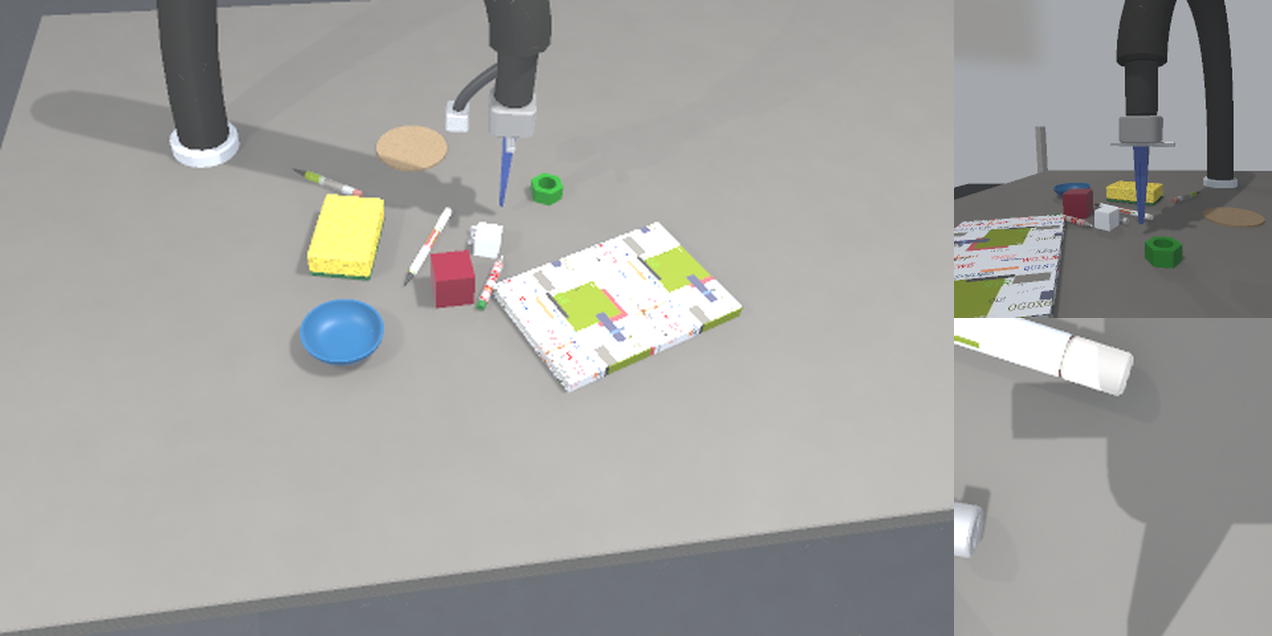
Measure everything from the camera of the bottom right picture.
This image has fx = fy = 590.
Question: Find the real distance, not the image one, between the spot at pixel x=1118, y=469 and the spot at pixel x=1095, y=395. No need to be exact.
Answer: ~2 cm

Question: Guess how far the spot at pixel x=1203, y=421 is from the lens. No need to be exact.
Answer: ~14 cm

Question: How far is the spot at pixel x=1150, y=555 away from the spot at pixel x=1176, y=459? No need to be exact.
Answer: ~2 cm

